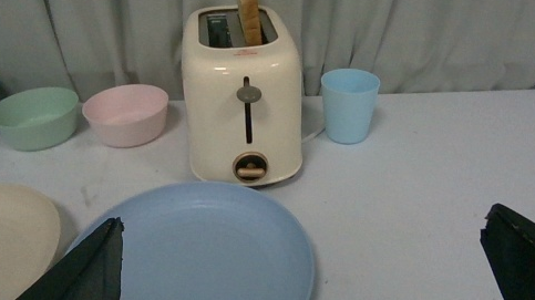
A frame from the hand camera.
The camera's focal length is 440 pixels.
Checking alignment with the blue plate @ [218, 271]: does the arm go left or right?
Left.
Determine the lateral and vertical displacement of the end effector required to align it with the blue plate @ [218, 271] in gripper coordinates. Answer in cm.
Shift 3.7 centimeters left and 25.5 centimeters down.
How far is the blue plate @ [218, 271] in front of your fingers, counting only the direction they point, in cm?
20.8 centimeters ahead.
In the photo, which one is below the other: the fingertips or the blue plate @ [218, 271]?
The blue plate @ [218, 271] appears below the fingertips in the photo.
